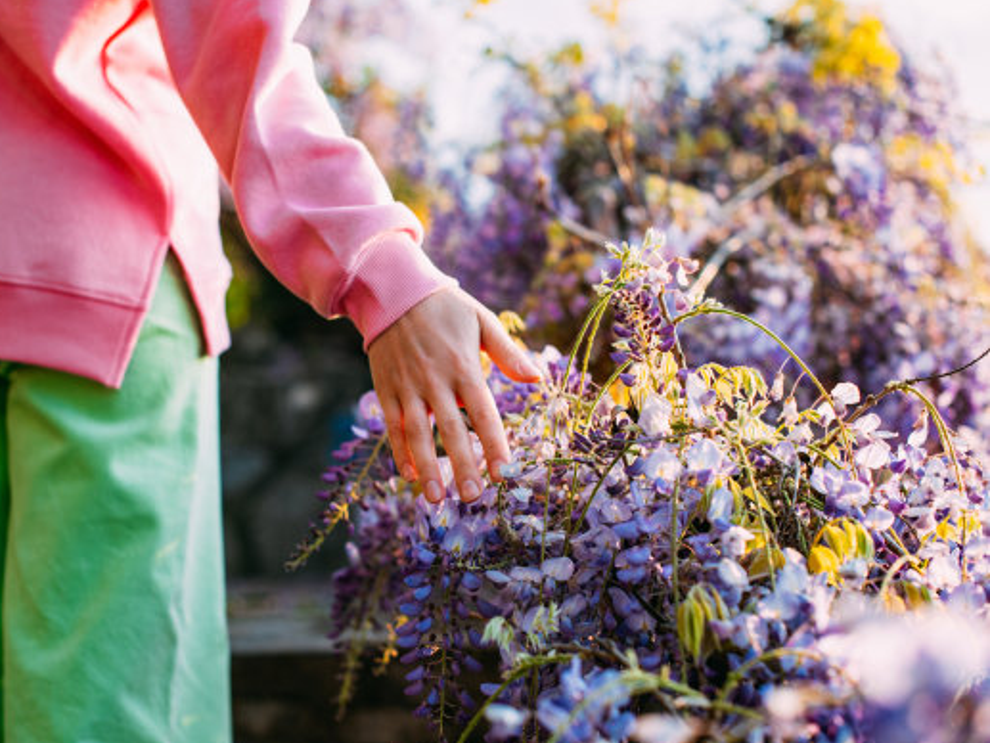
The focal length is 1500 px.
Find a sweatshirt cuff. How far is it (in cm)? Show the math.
Pixel: (389, 282)
Edge pixels: (353, 320), (422, 249)
Span in pixels = sqrt((422 - 353)**2 + (320 - 249)**2) = 99 px
Actual span ~ 7.7 cm
Depth = focal length * actual span / span in pixels = 1500 * 7.7 / 99 = 116.7 cm
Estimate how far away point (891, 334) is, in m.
1.904
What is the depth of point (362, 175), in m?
1.206
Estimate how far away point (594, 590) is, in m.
1.092
